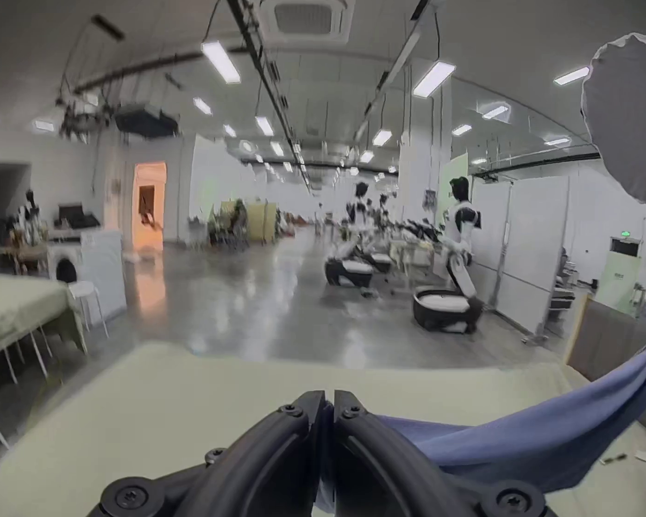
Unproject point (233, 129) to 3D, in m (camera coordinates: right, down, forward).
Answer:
(-2.949, -4.284, 7.783)

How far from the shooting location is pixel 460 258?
2.378 meters

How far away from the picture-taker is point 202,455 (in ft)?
1.433

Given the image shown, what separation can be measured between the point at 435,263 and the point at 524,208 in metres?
2.427

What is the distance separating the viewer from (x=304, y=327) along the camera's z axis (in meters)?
2.383

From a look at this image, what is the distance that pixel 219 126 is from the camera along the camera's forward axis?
305.03 inches

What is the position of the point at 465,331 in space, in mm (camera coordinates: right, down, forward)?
(1434, 708, 2330)

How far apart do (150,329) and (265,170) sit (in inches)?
276.30

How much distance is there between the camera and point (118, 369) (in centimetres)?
68.4

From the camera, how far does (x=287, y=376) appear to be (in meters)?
0.814

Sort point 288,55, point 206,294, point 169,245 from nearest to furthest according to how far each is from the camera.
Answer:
point 206,294, point 288,55, point 169,245

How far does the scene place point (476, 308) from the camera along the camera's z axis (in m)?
2.290

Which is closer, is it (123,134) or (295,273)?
(295,273)

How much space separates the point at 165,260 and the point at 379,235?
442.0cm

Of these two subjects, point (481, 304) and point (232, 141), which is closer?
point (481, 304)

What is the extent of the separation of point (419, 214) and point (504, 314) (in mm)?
3395

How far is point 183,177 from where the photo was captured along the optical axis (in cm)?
617.6

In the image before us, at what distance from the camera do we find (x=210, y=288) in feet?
10.833

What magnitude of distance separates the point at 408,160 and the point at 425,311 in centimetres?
444.7

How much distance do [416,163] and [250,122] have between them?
17.717 feet

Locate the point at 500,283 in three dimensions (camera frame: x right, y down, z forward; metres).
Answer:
(2.344, 0.291, 2.962)

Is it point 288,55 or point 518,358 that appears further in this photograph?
point 288,55

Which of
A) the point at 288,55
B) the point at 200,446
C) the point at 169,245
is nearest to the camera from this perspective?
the point at 200,446
